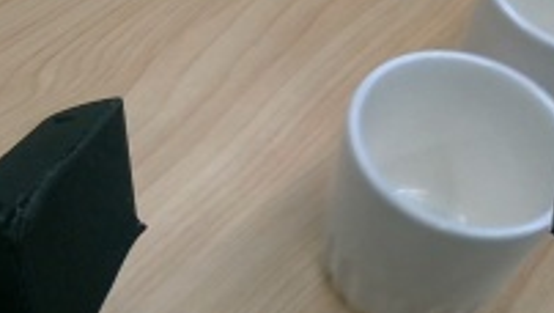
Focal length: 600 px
Judge whether pixel (374, 306) lies more than 0.4 m away from the camera. Yes or no?
=> No
distance camera pixel (31, 15)
Answer in m.
=> About 0.276 m
Depth of pixel (135, 28) from the viewer, in m?
=> About 0.274 m
Which one is deeper in the image, pixel (209, 149) or pixel (506, 201)?
=> Pixel (209, 149)
How far is pixel (248, 215) away from pixel (31, 15), in m?
=> About 0.144 m
